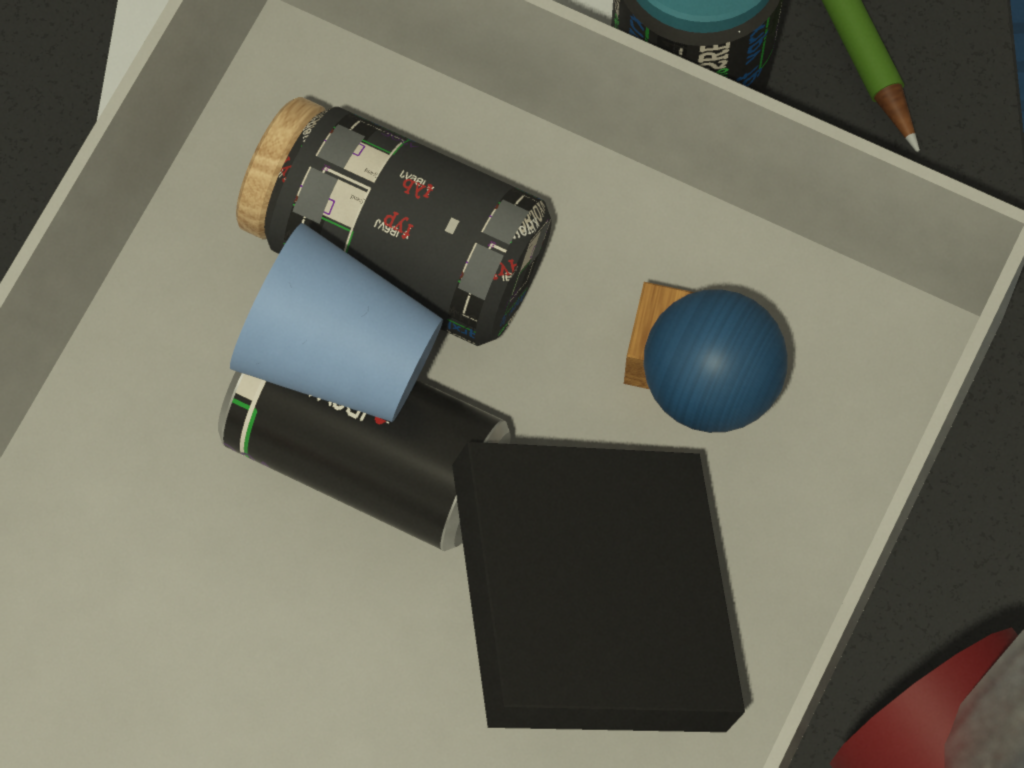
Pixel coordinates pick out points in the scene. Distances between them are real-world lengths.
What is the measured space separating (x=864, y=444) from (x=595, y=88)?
21.1cm

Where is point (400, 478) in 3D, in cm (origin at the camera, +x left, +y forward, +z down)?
(5.0, 150.5, 4.3)

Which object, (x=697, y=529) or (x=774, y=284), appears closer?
(x=697, y=529)

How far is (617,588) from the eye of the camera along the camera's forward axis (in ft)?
4.813

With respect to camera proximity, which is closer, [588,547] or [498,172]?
[588,547]

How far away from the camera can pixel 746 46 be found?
1.547 meters

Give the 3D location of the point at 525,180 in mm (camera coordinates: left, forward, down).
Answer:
(-7, 1622, -99)

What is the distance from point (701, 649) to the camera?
146.5cm

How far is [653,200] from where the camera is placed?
5.310ft

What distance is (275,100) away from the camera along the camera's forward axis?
163.6 centimetres

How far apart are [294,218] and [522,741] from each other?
0.263m

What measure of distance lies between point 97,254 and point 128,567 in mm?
149

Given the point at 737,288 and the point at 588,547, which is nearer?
the point at 588,547

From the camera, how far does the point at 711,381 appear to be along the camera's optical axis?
148.3 cm

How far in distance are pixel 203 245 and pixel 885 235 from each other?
0.327 metres

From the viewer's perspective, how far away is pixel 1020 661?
125.5cm

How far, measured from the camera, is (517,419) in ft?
5.179
